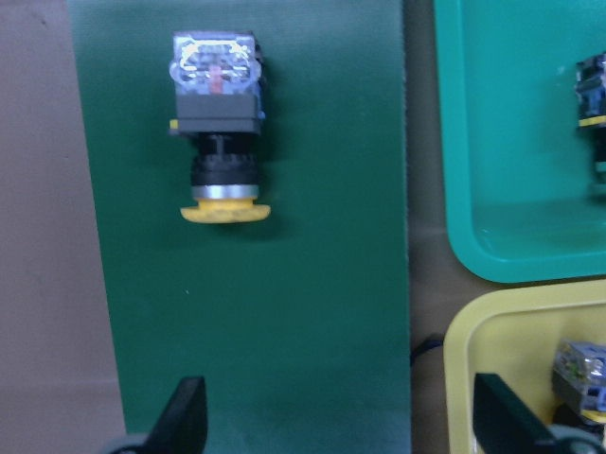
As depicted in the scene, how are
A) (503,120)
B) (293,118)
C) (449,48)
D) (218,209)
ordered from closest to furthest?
(218,209) < (293,118) < (449,48) < (503,120)

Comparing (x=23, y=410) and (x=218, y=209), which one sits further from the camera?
(x=23, y=410)

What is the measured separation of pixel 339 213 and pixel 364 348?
0.069m

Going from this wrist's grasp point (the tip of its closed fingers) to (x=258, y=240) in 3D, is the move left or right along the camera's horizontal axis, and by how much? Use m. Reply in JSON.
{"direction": "left", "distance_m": 0.035}

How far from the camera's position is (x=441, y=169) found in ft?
0.891

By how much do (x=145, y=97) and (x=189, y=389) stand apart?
0.131 metres

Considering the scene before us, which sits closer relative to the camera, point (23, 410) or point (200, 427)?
point (200, 427)

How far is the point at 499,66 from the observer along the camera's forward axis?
261 millimetres

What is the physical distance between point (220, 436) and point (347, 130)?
16.8 centimetres

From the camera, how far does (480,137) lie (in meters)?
0.268

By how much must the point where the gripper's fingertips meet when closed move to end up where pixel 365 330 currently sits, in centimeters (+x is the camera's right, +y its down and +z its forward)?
(1.7, -0.7, 5.7)

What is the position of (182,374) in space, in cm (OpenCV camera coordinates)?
(-6.4, 7.6, 22.1)

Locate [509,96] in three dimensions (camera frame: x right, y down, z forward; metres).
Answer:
(0.122, -0.077, 0.264)

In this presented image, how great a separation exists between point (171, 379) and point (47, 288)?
12.9cm

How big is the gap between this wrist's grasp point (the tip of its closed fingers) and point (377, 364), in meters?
0.065

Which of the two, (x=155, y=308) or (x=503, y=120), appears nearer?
(x=155, y=308)

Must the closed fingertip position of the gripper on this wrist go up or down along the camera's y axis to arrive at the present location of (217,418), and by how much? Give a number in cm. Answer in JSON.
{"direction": "down", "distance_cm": 4.0}

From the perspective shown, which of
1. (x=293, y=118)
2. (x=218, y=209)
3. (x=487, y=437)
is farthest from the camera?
(x=293, y=118)

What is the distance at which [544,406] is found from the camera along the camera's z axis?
0.974 feet

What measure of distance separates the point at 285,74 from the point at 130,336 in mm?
148

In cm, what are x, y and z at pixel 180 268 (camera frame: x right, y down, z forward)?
(-6.2, 2.1, 21.2)

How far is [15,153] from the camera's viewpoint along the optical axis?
0.275m

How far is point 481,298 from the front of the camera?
0.255 metres

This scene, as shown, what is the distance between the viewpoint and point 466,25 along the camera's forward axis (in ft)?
0.845

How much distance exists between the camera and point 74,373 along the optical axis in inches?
11.81

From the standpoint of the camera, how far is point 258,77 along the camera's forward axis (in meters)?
0.179

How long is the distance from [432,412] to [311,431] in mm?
115
